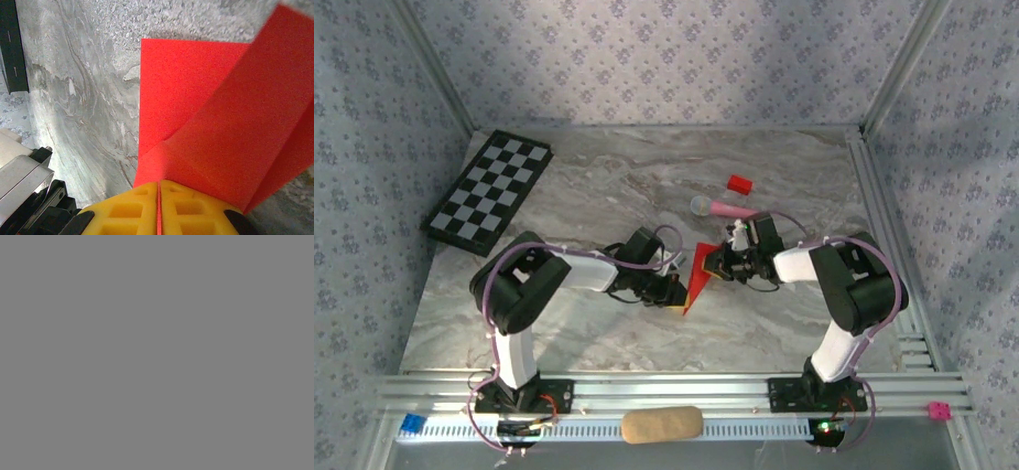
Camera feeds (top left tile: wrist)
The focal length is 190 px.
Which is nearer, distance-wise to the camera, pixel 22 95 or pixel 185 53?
pixel 185 53

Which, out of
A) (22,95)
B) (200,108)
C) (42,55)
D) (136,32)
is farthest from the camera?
(22,95)

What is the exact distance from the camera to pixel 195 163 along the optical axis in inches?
2.86

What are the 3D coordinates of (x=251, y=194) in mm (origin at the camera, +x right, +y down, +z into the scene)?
(30, 25, 60)

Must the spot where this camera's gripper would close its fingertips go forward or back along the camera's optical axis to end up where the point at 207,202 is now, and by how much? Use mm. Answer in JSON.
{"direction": "back", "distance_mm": 25}

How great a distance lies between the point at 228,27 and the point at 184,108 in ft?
0.106

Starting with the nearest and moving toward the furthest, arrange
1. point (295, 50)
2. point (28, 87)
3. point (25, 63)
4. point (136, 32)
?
1. point (295, 50)
2. point (136, 32)
3. point (25, 63)
4. point (28, 87)

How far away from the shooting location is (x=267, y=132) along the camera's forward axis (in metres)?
0.053

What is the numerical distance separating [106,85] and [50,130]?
0.274 metres

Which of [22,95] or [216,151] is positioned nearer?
[216,151]

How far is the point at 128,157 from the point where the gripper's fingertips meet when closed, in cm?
4.0

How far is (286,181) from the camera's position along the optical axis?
0.053m

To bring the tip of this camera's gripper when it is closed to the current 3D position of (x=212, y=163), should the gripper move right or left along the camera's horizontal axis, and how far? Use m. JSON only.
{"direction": "right", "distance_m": 0.018}

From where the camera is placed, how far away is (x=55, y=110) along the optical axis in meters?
0.281

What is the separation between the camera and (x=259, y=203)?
60 mm

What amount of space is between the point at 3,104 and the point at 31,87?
0.780 ft

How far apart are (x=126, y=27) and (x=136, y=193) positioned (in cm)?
8.3

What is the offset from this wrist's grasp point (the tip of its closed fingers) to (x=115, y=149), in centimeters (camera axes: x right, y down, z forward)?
(-3.1, -1.3, 4.6)

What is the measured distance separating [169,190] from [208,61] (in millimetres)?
53

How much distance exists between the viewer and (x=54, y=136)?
1.073 feet

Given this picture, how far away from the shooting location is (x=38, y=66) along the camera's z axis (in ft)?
1.073

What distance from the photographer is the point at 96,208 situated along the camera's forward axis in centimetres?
6.6

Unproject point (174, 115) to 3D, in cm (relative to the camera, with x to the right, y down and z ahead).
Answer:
(0.7, -0.1, 8.1)

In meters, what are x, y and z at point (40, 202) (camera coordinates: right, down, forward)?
(-0.096, 0.070, 0.155)

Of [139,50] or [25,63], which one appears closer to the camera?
[139,50]

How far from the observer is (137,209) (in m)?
0.071
